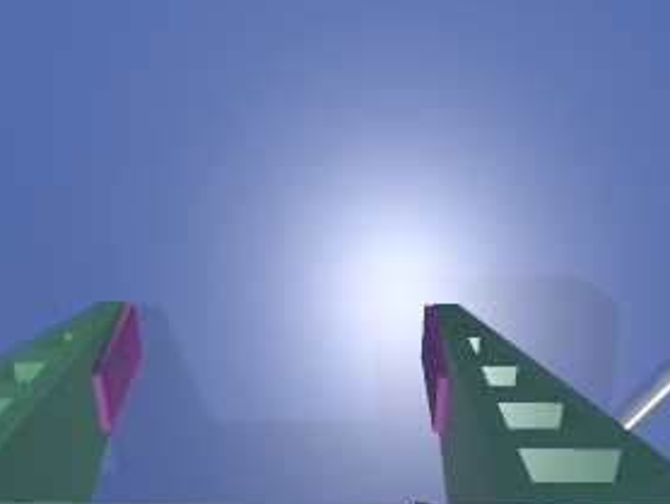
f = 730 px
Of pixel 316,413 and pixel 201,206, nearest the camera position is pixel 201,206.
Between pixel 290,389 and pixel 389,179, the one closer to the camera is pixel 389,179.
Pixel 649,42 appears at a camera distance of 112 mm.
